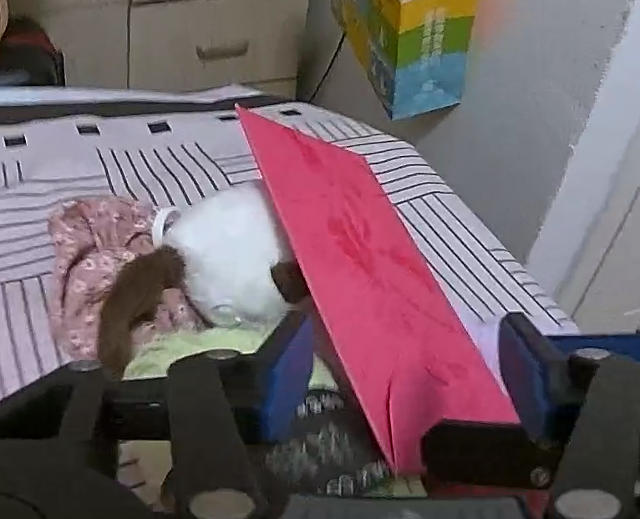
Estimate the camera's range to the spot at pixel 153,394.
About 9.7cm
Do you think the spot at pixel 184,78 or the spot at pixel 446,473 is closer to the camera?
The spot at pixel 446,473
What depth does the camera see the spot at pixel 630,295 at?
About 91.0cm
